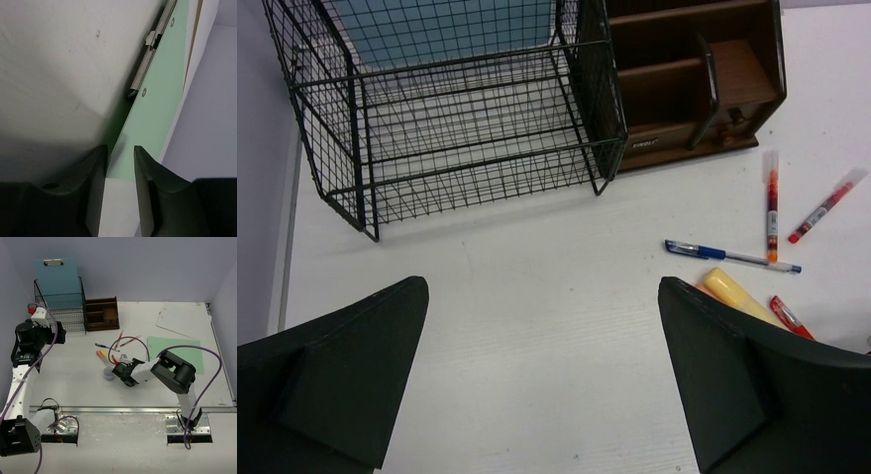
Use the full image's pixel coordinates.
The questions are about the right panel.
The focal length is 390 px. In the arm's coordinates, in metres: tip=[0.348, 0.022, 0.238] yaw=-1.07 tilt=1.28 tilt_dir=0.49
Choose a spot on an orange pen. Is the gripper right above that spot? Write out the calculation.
Orange pen: at (773, 203)
Going straight down, the gripper lands at: (540, 356)
Error right in the image: about 0.263 m
Error up in the image: about 0.166 m
Image right, in the arm's axes = (cos(yaw), sin(yaw)) = (cos(-1.07), sin(-1.07)) = (0.480, -0.877)
Image up, in the arm's axes = (-sin(yaw), cos(yaw)) = (0.877, 0.480)
Move = error right * image right + error up * image up = 0.263 * (0.480, -0.877) + 0.166 * (0.877, 0.480) = (0.272, -0.151) m
Goal = tip + move = (0.348, 0.022) + (0.272, -0.151) = (0.620, -0.129) m
Distance to move = sqrt(0.272^2 + (-0.151)^2) = 0.311 m
Lined up (within 0.02 m)? 0.311 >= 0.02, so no
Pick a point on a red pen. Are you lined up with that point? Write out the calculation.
Red pen: at (825, 206)
Going straight down, the gripper lands at: (540, 356)
Error right in the image: about 0.326 m
Error up in the image: about 0.165 m
Image right, in the arm's axes = (cos(yaw), sin(yaw)) = (cos(-1.07), sin(-1.07)) = (0.480, -0.877)
Image up, in the arm's axes = (-sin(yaw), cos(yaw)) = (0.877, 0.480)
Move = error right * image right + error up * image up = 0.326 * (0.480, -0.877) + 0.165 * (0.877, 0.480) = (0.301, -0.207) m
Goal = tip + move = (0.348, 0.022) + (0.301, -0.207) = (0.649, -0.185) m
Distance to move = sqrt(0.301^2 + (-0.207)^2) = 0.365 m
Lined up (within 0.02 m)? 0.365 >= 0.02, so no
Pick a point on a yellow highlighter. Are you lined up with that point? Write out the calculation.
Yellow highlighter: at (736, 295)
Going straight down, the gripper lands at: (540, 356)
Error right in the image: about 0.196 m
Error up in the image: about 0.057 m
Image right, in the arm's axes = (cos(yaw), sin(yaw)) = (cos(-1.07), sin(-1.07)) = (0.480, -0.877)
Image up, in the arm's axes = (-sin(yaw), cos(yaw)) = (0.877, 0.480)
Move = error right * image right + error up * image up = 0.196 * (0.480, -0.877) + 0.057 * (0.877, 0.480) = (0.144, -0.145) m
Goal = tip + move = (0.348, 0.022) + (0.144, -0.145) = (0.492, -0.123) m
Distance to move = sqrt(0.144^2 + (-0.145)^2) = 0.204 m
Lined up (within 0.02 m)? 0.204 >= 0.02, so no
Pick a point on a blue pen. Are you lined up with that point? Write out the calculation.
Blue pen: at (732, 256)
Going straight down, the gripper lands at: (540, 356)
Error right in the image: about 0.207 m
Error up in the image: about 0.103 m
Image right, in the arm's axes = (cos(yaw), sin(yaw)) = (cos(-1.07), sin(-1.07)) = (0.480, -0.877)
Image up, in the arm's axes = (-sin(yaw), cos(yaw)) = (0.877, 0.480)
Move = error right * image right + error up * image up = 0.207 * (0.480, -0.877) + 0.103 * (0.877, 0.480) = (0.190, -0.132) m
Goal = tip + move = (0.348, 0.022) + (0.190, -0.132) = (0.538, -0.110) m
Distance to move = sqrt(0.190^2 + (-0.132)^2) = 0.231 m
Lined up (within 0.02 m)? 0.231 >= 0.02, so no
